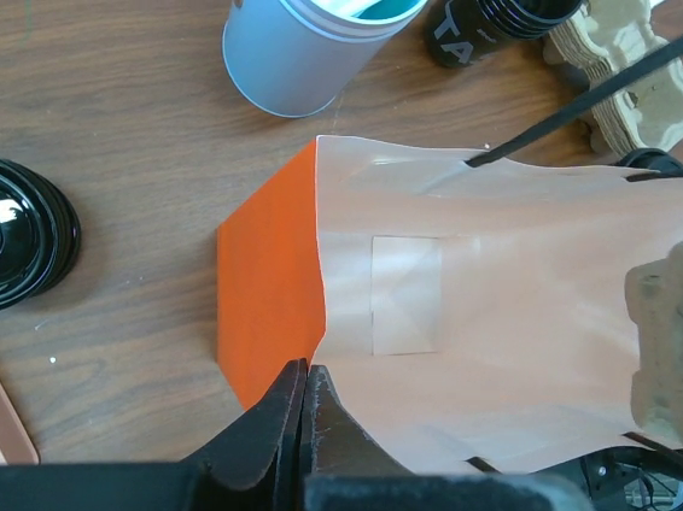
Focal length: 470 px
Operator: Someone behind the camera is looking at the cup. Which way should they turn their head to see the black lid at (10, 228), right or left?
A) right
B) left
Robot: B) left
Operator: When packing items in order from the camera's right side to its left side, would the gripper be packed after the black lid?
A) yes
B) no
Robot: B) no
